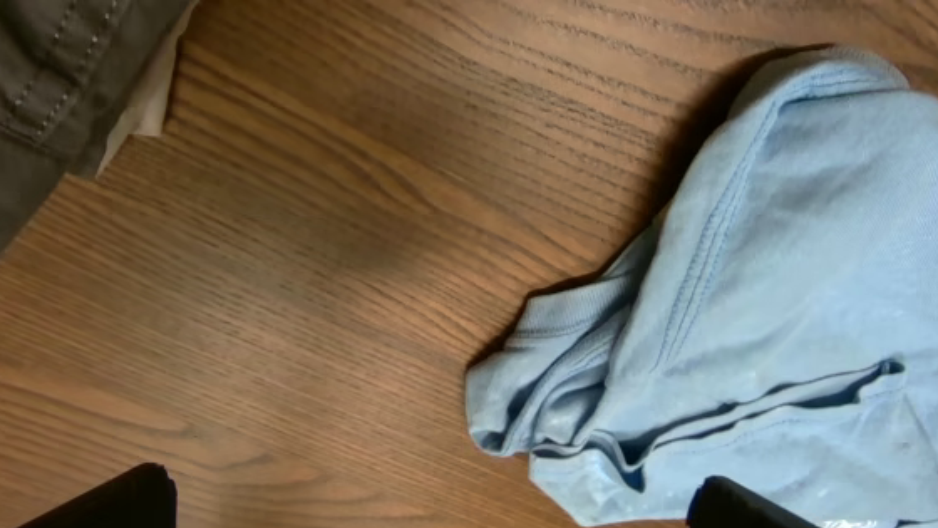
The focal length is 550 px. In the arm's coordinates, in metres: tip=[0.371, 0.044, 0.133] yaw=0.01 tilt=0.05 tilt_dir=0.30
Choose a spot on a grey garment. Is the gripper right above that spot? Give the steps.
Grey garment: at (19, 67)
Where the gripper would land: (418, 239)
Gap right in the image ≈ -0.089 m
Gap up in the image ≈ 0.067 m
Image right, in the arm's axes = (cos(yaw), sin(yaw)) = (cos(0.01), sin(0.01)) = (1.000, 0.010)
Image up, in the arm's axes = (-sin(yaw), cos(yaw)) = (-0.010, 1.000)
Move = gap right · image right + gap up · image up = -0.089 · (1.000, 0.010) + 0.067 · (-0.010, 1.000) = (-0.090, 0.066) m
Goal = tip + move = (0.371, 0.044) + (-0.090, 0.066) = (0.281, 0.110) m
Distance to move = √((-0.090)² + 0.066²) = 0.112 m
Lined up (within 0.02 m)? 0.112 ≥ 0.02, so no
